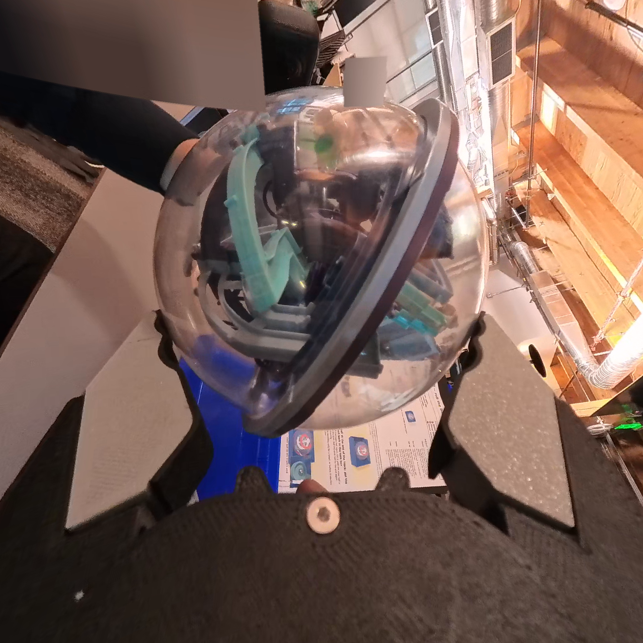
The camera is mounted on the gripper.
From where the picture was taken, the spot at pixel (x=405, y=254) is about eight centimetres away.
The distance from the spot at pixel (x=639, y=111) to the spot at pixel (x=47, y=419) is four hundred ninety-four centimetres.
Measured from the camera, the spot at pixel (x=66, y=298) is forty-two centimetres away.
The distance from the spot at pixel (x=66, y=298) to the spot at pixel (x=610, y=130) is four hundred sixty-eight centimetres.
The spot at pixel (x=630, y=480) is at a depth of four hundred seventy-one centimetres.
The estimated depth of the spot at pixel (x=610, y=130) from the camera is two hundred ninety-three centimetres.
